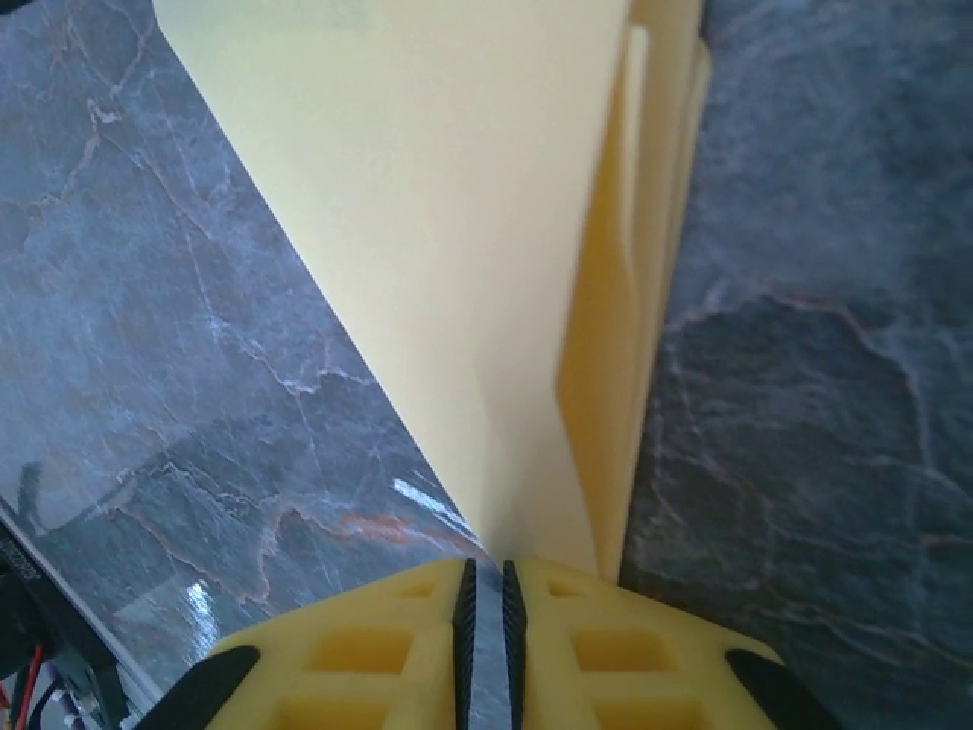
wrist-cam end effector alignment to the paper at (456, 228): 5mm left, 54mm up
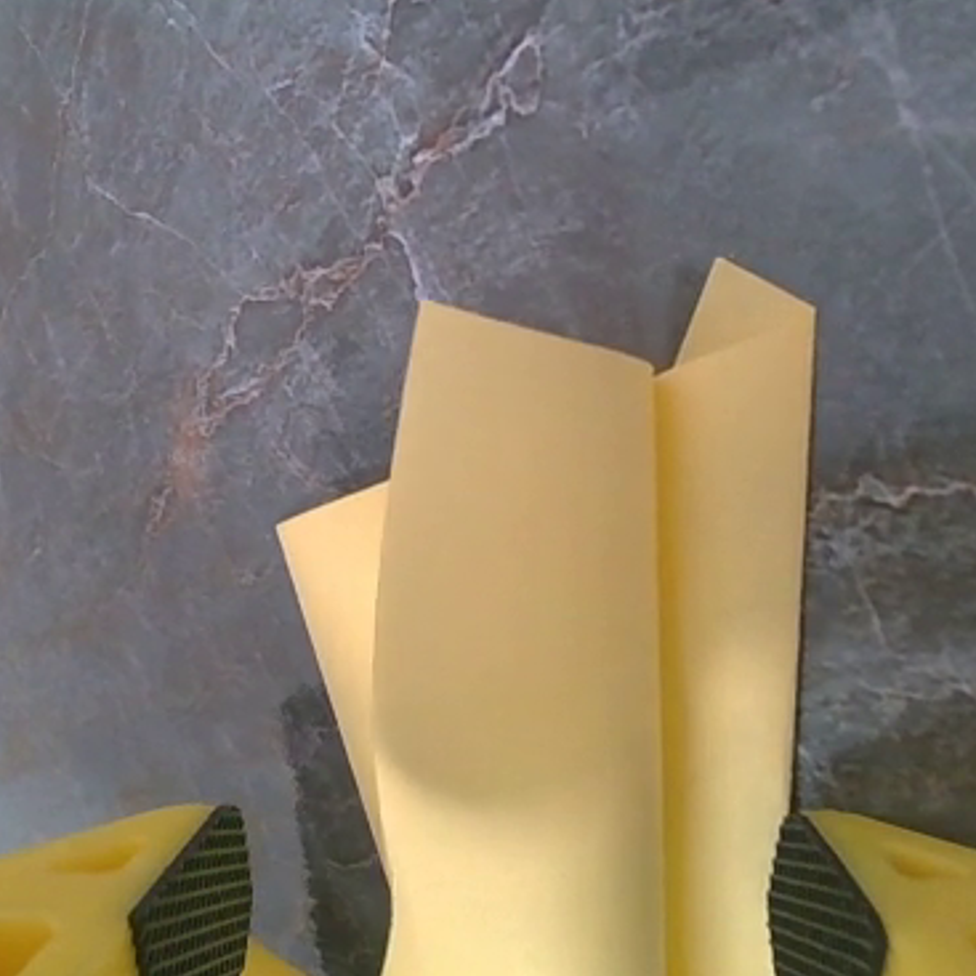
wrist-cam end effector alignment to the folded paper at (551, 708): 4mm right, 12mm up
